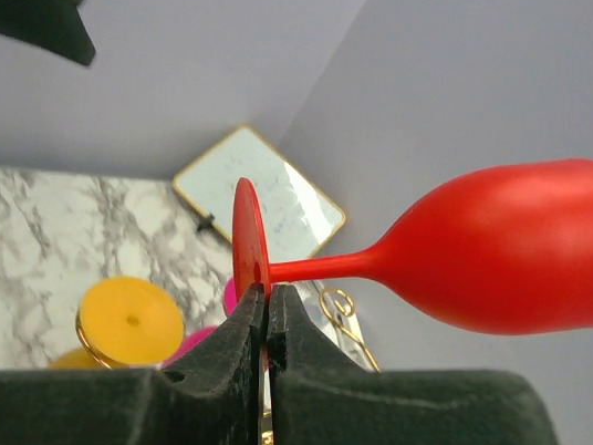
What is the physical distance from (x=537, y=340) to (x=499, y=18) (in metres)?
0.48

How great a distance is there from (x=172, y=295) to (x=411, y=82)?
1.806 feet

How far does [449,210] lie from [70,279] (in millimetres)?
590

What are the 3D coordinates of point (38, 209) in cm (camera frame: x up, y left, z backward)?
(2.0, 40.2, -66.7)

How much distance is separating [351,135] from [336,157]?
5.6 centimetres

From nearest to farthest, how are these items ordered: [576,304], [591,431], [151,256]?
[576,304]
[591,431]
[151,256]

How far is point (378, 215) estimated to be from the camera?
835mm

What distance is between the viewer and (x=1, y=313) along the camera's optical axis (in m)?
0.53

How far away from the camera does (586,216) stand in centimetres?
17.3

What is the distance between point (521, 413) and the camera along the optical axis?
0.106ft

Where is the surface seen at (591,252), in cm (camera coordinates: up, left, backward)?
(-1.2, -11.5, -16.9)

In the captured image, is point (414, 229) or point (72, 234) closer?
point (414, 229)

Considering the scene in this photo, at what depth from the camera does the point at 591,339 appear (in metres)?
0.58

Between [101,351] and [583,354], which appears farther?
[583,354]

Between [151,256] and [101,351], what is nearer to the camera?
[101,351]

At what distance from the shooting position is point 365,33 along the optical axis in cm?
85.2

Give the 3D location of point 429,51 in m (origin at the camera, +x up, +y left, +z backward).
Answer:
(0.292, -0.228, -0.753)

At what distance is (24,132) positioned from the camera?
69.6 cm

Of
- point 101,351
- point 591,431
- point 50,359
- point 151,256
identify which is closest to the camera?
point 101,351

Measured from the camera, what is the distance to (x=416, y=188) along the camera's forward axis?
2.543 ft

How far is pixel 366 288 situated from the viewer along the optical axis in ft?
2.81

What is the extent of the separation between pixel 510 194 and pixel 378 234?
2.178ft

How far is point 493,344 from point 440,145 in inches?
13.09
